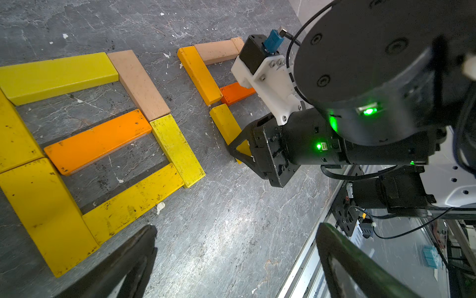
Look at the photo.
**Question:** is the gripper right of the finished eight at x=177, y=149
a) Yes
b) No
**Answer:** a)

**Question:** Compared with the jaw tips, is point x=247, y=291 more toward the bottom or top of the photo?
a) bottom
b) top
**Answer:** a)

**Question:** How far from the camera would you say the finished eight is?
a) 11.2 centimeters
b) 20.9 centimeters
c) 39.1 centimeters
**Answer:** b)

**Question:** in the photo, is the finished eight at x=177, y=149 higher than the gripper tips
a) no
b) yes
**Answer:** b)

